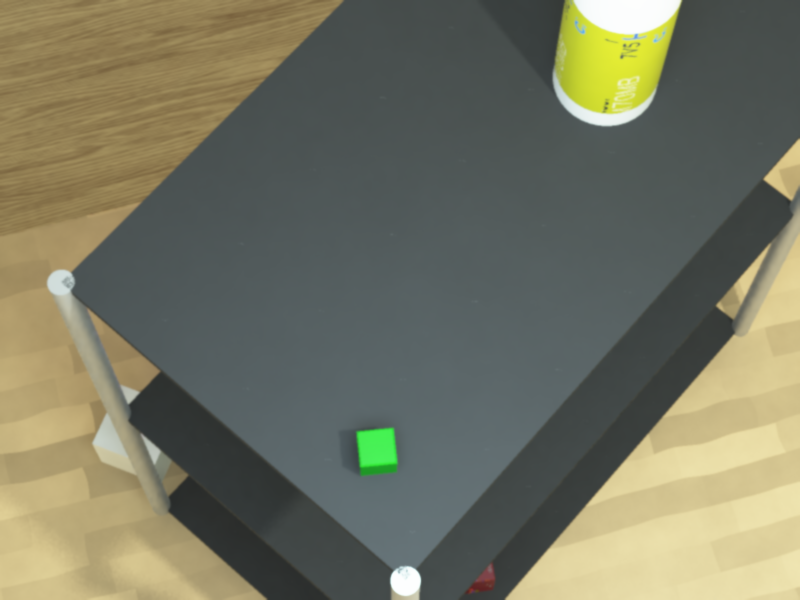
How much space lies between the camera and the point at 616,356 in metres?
1.344

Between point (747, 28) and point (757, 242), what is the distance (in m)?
0.258

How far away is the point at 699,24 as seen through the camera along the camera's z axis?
1151mm

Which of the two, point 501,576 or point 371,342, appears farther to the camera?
point 501,576

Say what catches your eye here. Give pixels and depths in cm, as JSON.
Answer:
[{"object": "block", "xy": [377, 451], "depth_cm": 103.8}]

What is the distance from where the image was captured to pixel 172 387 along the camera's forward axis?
1.335 metres

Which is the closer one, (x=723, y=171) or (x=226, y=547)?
(x=723, y=171)

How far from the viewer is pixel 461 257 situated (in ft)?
3.604

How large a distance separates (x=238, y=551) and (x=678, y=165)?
23.21 inches

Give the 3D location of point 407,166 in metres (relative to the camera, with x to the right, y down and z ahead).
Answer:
(0.004, -0.077, 1.118)

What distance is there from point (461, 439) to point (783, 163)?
0.711m

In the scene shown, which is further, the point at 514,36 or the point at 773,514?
the point at 773,514

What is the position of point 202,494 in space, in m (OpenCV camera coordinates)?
(-0.159, 0.157, 1.567)

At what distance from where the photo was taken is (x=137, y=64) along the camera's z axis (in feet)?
8.335

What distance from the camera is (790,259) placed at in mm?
1647

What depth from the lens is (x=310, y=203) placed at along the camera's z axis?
1.110 meters

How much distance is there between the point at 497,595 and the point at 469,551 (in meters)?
0.254

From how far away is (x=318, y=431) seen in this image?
3.487ft
